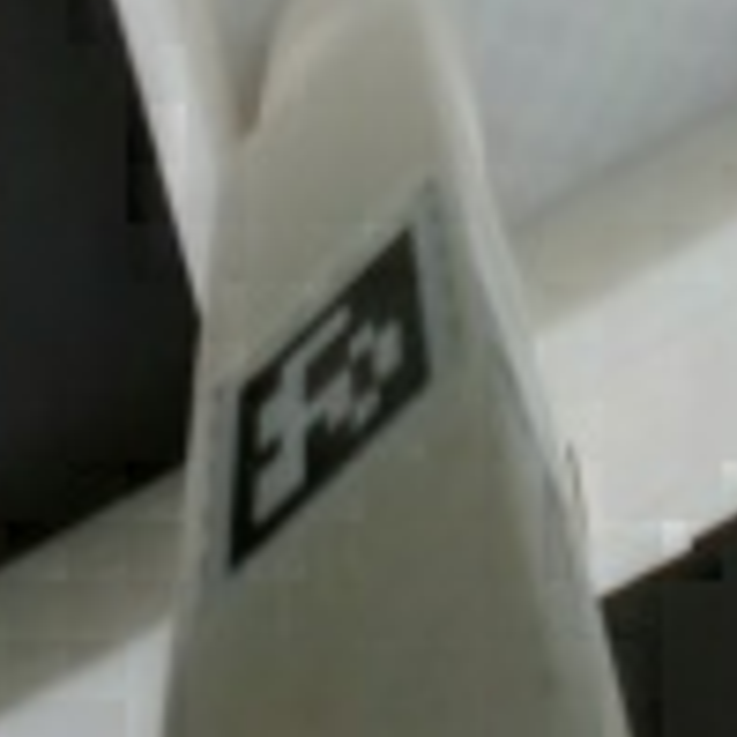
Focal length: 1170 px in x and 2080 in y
[request] Tell me if the spot at column 673, row 78 is nearer to the camera than 9 centimetres.
[reply] no
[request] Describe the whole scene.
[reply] A pale, tapering piece rises through the middle of the view, with a black-and-white pixelated marker stuck on it at a slant. Behind it are white and cream surfaces crossing diagonally, with dark areas at the left and lower right. The image is blurry and low in resolution.
[request] Using depth, how far is the spot at column 673, row 480 from the point @ column 383, row 554?
[reply] about 10.0 centimetres
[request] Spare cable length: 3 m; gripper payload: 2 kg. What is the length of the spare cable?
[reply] The spare cable is 3 m long.
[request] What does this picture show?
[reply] It shows a blurry close-up of a pale, tapering part bearing a black-and-white fiducial-style marker, against white and dark surfaces.
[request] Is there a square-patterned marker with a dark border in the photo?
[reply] Yes, there is.
